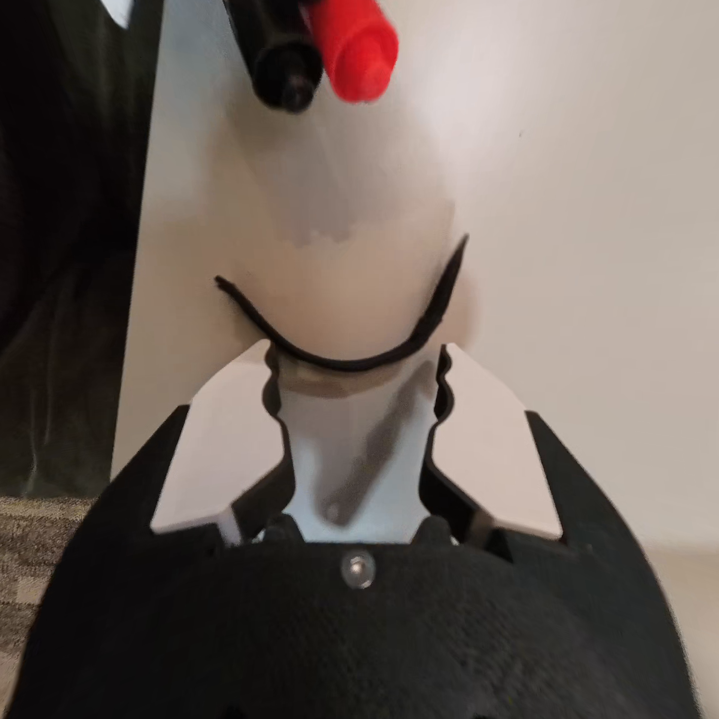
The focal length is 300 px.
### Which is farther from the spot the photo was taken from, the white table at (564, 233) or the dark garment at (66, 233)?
The dark garment.

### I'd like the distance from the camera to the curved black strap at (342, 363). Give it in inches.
5.8 inches.

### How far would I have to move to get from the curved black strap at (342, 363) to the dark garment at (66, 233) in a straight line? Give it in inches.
8.0 inches.

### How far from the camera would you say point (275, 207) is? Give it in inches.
5.5 inches.

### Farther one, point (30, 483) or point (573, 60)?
Point (30, 483).

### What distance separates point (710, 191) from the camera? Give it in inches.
6.3 inches.

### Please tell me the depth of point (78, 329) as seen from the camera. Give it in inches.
7.9 inches.

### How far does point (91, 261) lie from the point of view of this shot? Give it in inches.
8.1 inches.

